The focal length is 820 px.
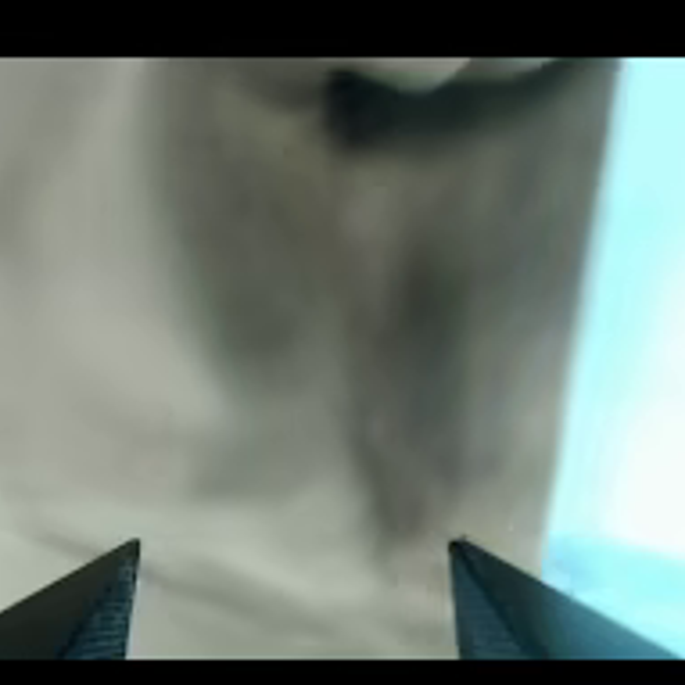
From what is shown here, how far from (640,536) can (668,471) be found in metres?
0.023

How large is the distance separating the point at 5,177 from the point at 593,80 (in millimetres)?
120

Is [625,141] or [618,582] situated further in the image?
[618,582]

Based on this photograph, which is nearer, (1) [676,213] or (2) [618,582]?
(1) [676,213]

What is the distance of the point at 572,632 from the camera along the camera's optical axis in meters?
0.142

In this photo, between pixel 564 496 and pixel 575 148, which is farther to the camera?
pixel 564 496

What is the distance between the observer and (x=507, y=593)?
0.161 metres

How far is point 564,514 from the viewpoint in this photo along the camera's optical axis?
0.192 meters

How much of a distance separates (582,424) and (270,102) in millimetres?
90

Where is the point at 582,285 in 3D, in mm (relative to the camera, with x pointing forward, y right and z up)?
(153, 43, 10)

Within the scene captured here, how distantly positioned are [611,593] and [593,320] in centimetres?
8.5

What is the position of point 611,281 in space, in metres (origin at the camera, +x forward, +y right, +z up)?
(0.151, 0.047, 0.011)

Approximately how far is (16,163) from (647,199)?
0.124 meters

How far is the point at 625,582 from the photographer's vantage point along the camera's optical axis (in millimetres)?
201

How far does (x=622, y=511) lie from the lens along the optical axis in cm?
18.5

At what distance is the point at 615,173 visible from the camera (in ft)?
0.453

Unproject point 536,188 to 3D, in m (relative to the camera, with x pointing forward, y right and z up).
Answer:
(0.144, 0.033, 0.026)

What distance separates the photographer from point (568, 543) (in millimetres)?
198

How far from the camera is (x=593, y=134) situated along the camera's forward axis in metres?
0.135

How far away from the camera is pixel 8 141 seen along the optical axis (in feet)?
0.558
